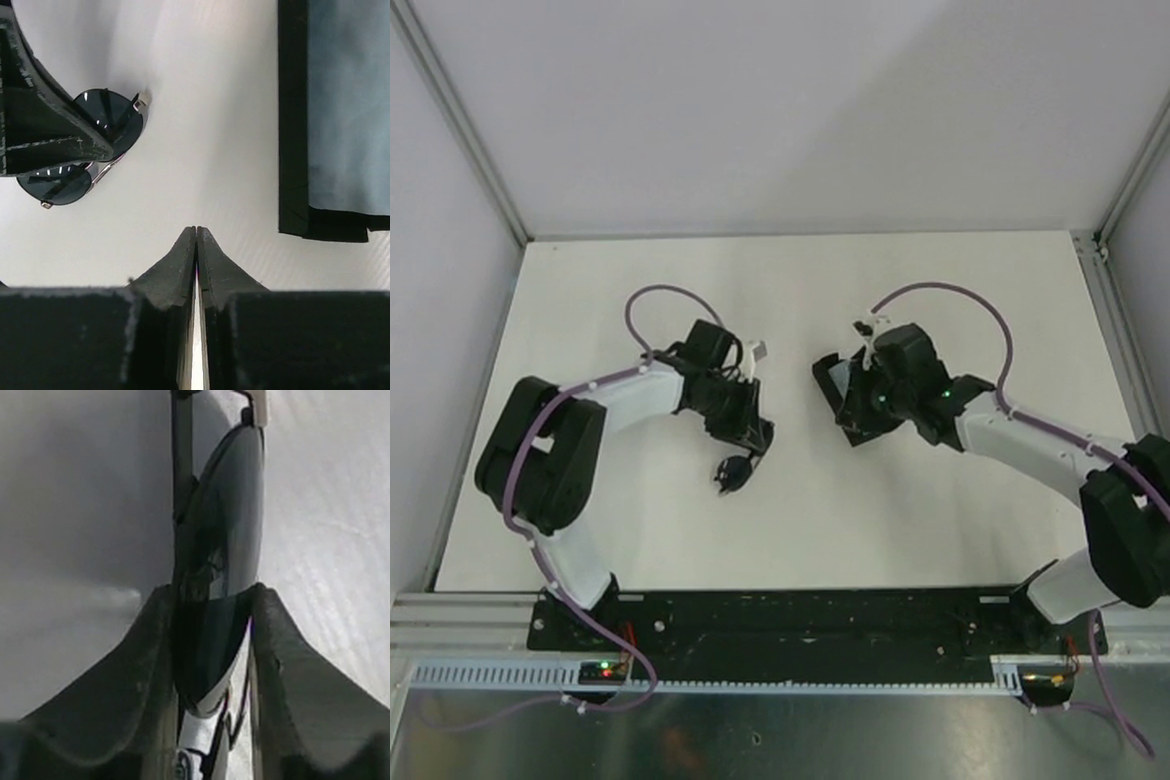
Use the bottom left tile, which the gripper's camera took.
- how far away is the sunglasses located at (224, 506) from the camera in this shot
I need it in centimeters.
- 12.2 centimeters
- Need to know if the spot at pixel (145, 551) is further from the camera than the spot at pixel (257, 614).
- yep
- How far away from the viewer does the spot at pixel (128, 695) sit? I need it in centimeters.
- 8.9 centimeters
- Compute the norm of the vector from the spot at pixel (128, 695) to the sunglasses located at (224, 506). I need it in centimeters.
- 4.5 centimeters
